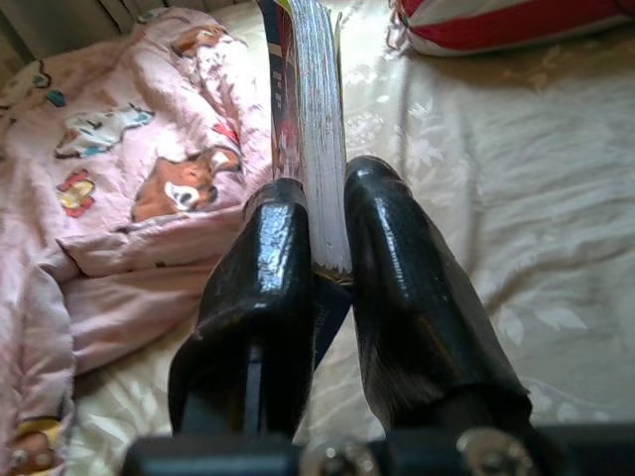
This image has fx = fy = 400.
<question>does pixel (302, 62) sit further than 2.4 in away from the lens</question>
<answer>yes</answer>
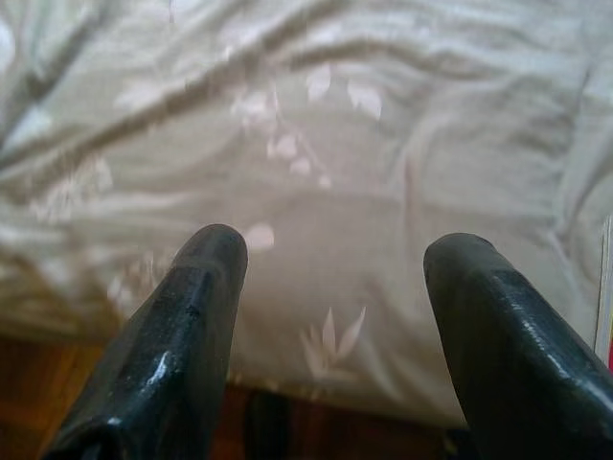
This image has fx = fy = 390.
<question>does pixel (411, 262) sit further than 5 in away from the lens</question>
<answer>yes</answer>
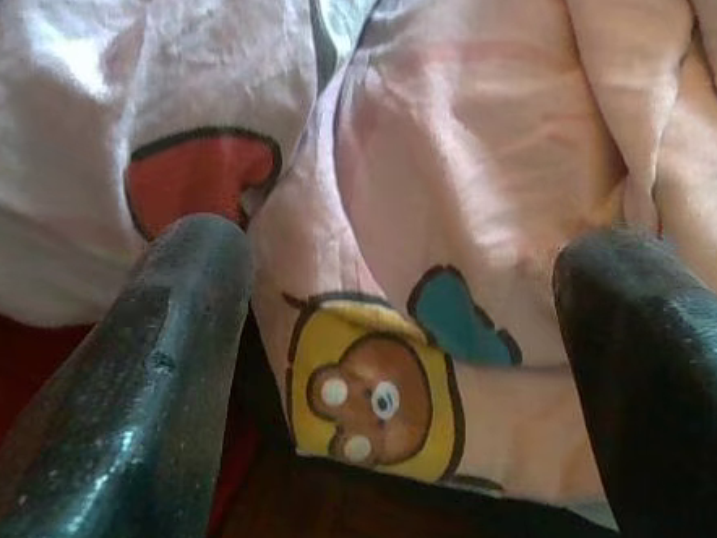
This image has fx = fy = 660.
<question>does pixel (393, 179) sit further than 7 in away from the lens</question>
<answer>yes</answer>
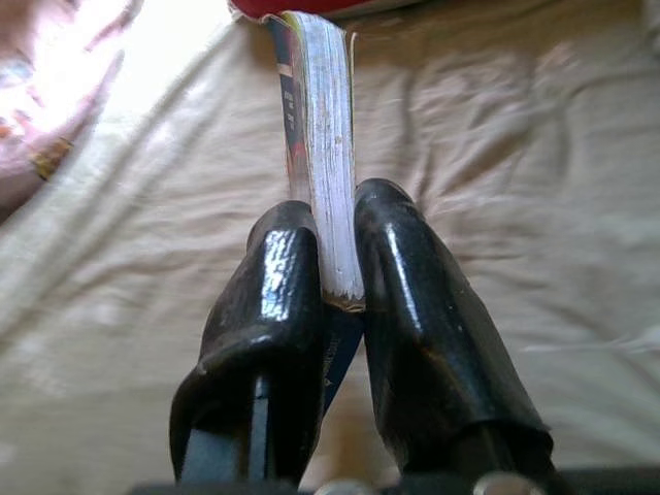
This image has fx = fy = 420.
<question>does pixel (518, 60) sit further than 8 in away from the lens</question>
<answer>yes</answer>
